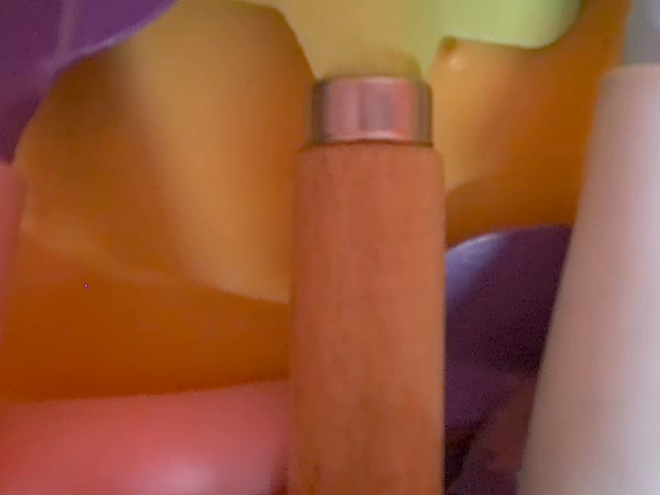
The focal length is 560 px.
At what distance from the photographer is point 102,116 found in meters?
0.10

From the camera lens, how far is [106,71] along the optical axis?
0.09 metres

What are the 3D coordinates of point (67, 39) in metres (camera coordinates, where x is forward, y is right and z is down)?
(0.084, -0.039, -0.029)

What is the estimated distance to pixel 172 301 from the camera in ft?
0.34

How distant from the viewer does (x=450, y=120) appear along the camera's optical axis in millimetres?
92

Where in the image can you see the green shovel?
[364, 291]

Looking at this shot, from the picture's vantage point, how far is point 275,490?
9.5cm

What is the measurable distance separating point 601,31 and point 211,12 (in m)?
0.06

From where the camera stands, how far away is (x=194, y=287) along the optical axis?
103 mm

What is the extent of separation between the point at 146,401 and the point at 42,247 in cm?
3.1

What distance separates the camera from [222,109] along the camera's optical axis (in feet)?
0.31

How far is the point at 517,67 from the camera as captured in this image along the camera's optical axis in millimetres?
90

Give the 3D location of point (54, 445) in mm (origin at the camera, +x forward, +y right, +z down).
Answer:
(89, -41, 28)

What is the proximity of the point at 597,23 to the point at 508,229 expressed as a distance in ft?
0.11

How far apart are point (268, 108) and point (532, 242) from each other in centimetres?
4.9
